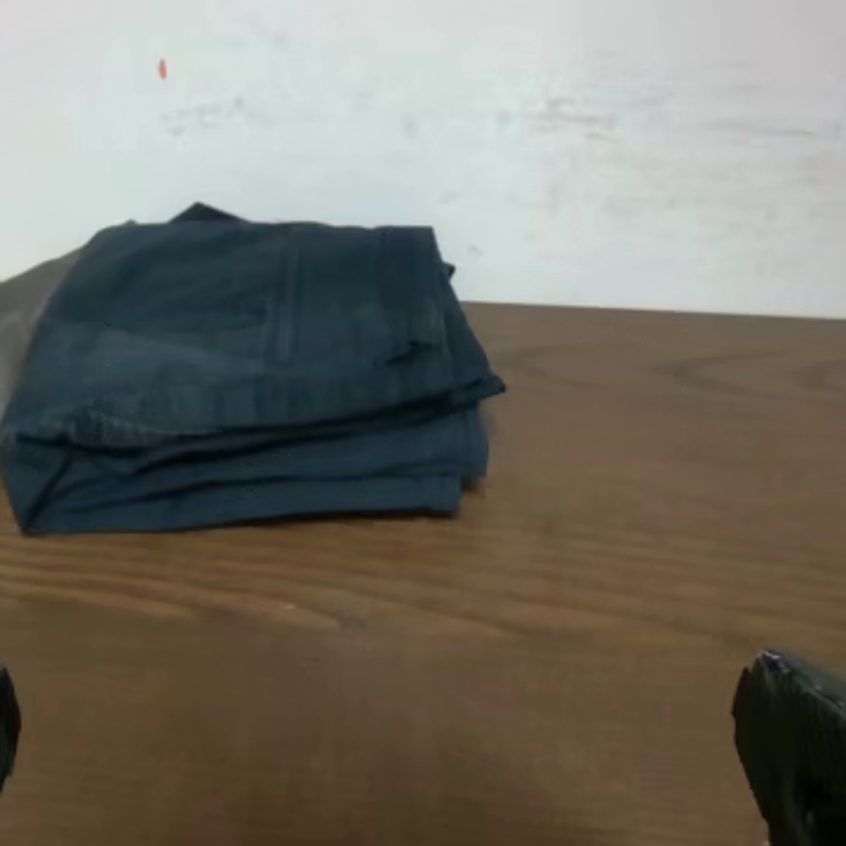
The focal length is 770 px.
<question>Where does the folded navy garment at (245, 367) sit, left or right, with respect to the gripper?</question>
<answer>Left, no doubt.</answer>
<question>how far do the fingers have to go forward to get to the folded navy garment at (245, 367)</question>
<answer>The folded navy garment at (245, 367): 0.302 m.</answer>
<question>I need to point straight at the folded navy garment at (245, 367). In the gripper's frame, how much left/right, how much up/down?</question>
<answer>Move the gripper 0.070 m to the left and 0.077 m down.</answer>
